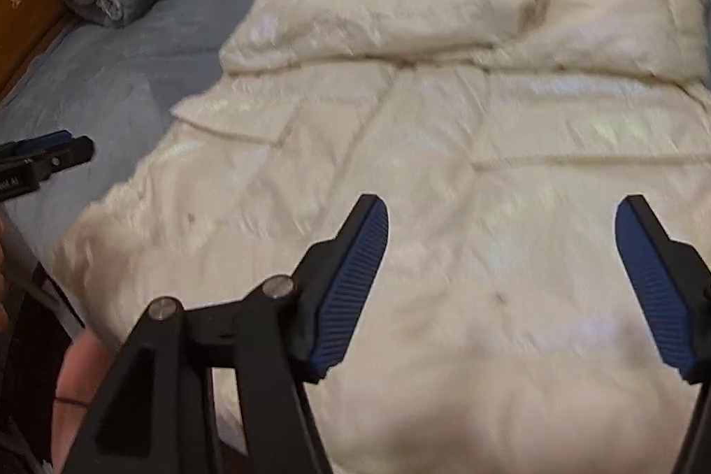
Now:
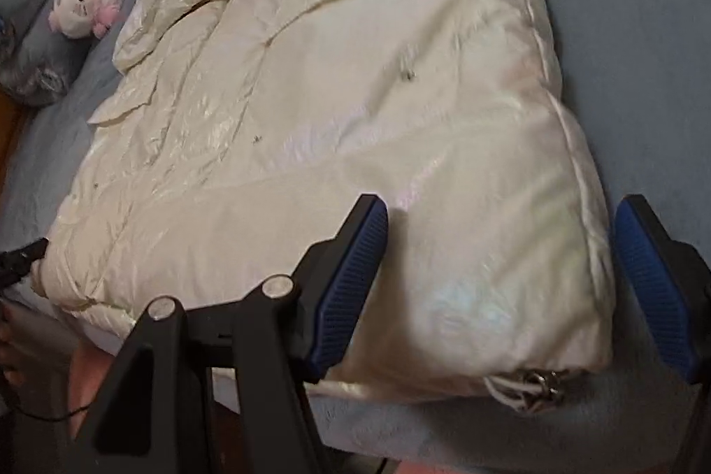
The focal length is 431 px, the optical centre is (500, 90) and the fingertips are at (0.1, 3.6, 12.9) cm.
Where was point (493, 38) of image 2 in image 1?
out of view
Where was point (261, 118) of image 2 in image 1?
[499, 272]
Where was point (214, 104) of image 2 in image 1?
[409, 213]
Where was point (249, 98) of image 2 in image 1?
[463, 231]
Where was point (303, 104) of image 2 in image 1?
[576, 284]
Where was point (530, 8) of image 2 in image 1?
out of view
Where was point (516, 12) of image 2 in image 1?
out of view
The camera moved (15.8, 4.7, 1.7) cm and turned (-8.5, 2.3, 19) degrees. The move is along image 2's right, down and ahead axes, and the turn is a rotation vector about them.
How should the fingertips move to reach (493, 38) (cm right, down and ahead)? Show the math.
Same point in image 1: out of view, so can't triangulate
Estimated depth ~ 18.2 cm
Right of the camera = (x - centre x) * depth / focal length = (493 - 500) * 18.2 / 431 = -0.3 cm
Down from the camera = (y - centre y) * depth / focal length = (38 - 90) * 18.2 / 431 = -2.2 cm
From the fingertips = (right, down, depth) - fingertips = (-0.3, -2.2, 18.2) - (0.1, 3.6, 12.9) = (-0.4, -5.8, 5.3) cm
Between the fingers? no
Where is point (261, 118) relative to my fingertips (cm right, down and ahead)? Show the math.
Same point in image 1: (499, 272)
Lens distortion: too large to triangulate
Estimated depth ~ 21.7 cm
Right of the camera ~ -13.5 cm
Down from the camera ~ 1.6 cm
From the fingertips = (right, down, depth) - fingertips = (-13.5, 1.6, 21.7) - (0.1, 3.6, 12.9) = (-13.6, -2.0, 8.8) cm
Between the fingers? no
